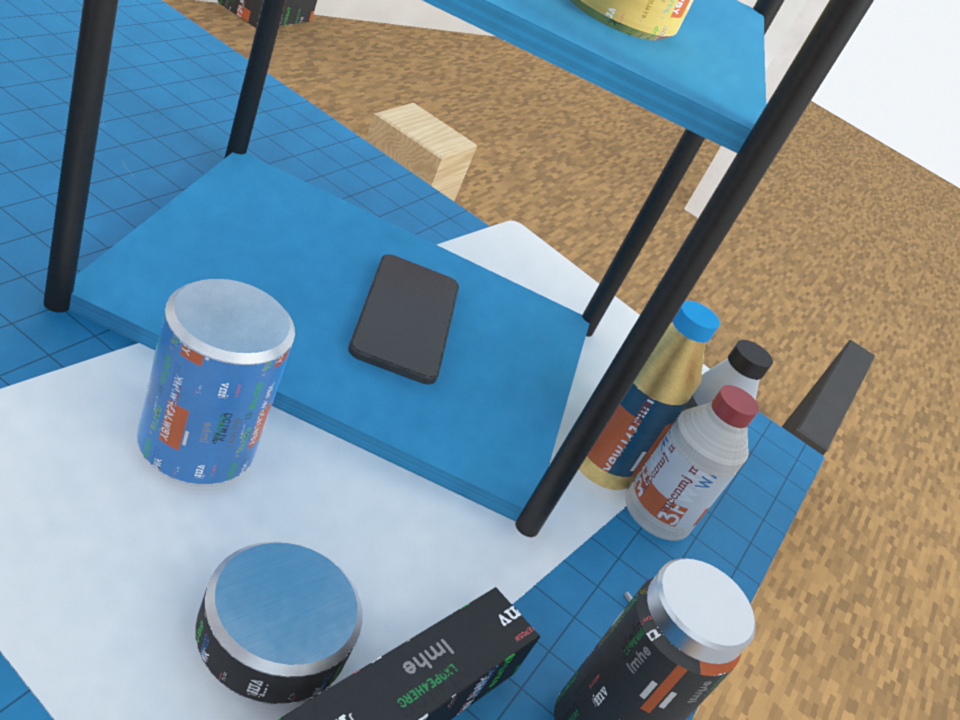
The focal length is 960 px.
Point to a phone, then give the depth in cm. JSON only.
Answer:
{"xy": [405, 320], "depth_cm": 76.5}

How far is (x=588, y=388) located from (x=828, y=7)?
429 mm

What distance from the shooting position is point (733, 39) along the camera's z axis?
24.46 inches

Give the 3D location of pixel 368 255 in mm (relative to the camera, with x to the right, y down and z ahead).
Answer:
(-96, -90, 831)

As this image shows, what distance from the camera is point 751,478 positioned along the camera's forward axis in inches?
32.32

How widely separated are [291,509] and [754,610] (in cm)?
139.9

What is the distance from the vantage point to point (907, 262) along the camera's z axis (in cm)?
350.8

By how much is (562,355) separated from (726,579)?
0.344m

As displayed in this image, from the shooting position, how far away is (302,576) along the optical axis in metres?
0.527

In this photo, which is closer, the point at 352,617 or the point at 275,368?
the point at 352,617

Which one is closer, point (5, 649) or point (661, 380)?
point (5, 649)

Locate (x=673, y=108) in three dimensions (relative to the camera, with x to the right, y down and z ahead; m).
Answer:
(0.100, -0.130, 0.496)

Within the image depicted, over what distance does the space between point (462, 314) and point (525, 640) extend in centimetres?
33.9

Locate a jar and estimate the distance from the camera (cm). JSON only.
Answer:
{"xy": [663, 648], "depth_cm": 48.1}

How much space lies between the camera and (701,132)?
0.499 m

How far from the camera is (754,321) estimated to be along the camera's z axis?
2.693 metres

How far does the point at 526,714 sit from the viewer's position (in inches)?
21.98

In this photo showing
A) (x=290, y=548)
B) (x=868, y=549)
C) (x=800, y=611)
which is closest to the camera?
(x=290, y=548)

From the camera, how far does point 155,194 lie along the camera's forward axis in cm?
80.9
